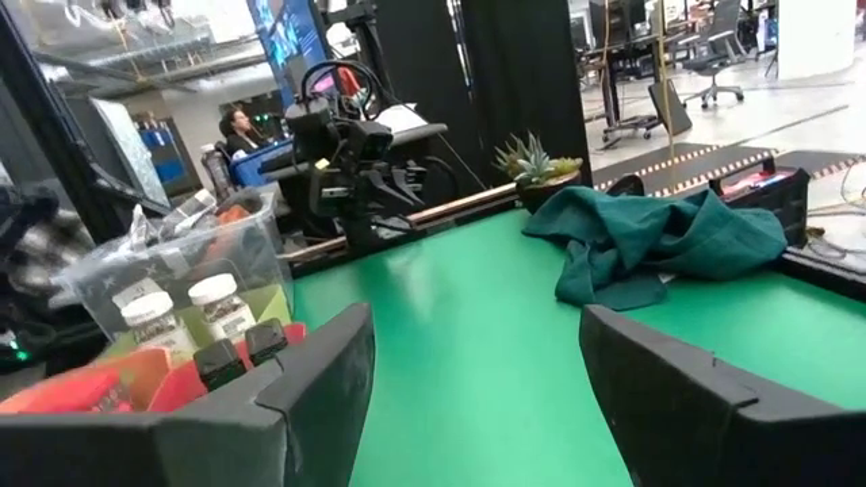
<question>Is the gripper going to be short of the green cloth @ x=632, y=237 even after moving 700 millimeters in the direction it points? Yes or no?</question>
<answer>no</answer>
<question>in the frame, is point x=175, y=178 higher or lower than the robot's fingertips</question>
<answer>higher</answer>
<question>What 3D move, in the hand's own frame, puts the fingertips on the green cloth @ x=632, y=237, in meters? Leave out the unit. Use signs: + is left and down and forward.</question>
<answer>(-0.183, 0.089, 0.318)</answer>
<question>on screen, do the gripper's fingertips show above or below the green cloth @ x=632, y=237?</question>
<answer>below</answer>
